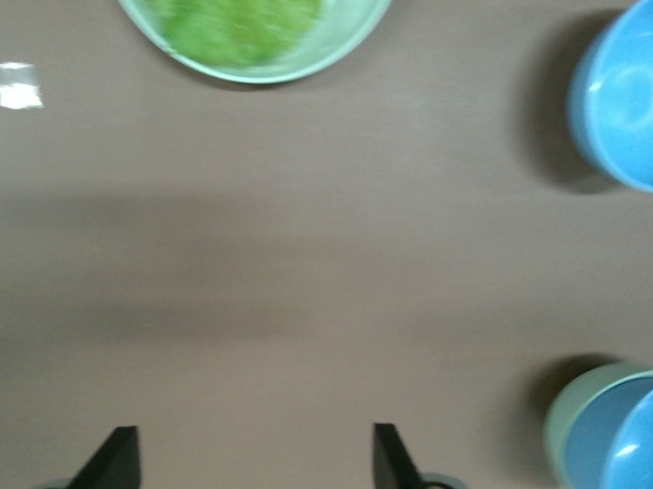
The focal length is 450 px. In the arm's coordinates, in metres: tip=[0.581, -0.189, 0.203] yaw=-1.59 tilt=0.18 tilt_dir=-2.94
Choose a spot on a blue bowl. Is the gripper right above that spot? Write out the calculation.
Blue bowl: pixel (613, 84)
Spot straight below the gripper: (263, 278)
Offset right in the image: about 0.257 m
Offset up in the image: about 0.143 m
Image right, in the arm's axes = (cos(yaw), sin(yaw)) = (cos(-1.59), sin(-1.59)) = (-0.019, -1.000)
Image up, in the arm's axes = (-sin(yaw), cos(yaw)) = (1.000, -0.019)
Move = offset right * image right + offset up * image up = 0.257 * (-0.019, -1.000) + 0.143 * (1.000, -0.019) = (0.138, -0.260) m
New position = tip + move = (0.581, -0.189) + (0.138, -0.260) = (0.719, -0.449) m
Distance to move = sqrt(0.138^2 + (-0.260)^2) = 0.294 m
Lined up (within 0.02 m)? 0.294 >= 0.02, so no
